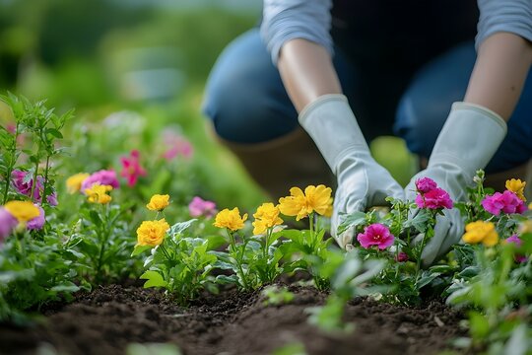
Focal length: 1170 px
How far does the camera sit from the white gardening glove @ (x=458, y=168)? A rough figure will do. Reply in plain English.
=> 6 ft.
From the viewpoint of this shot, is the flower @ (x=306, y=201) under 10 ft away? Return a boolean.
=> true
Determine the distance from the spot at pixel (x=365, y=8) to the flower @ (x=306, y=201). A rough figure will do. Reply in plain English.
=> They're about 2 ft apart.
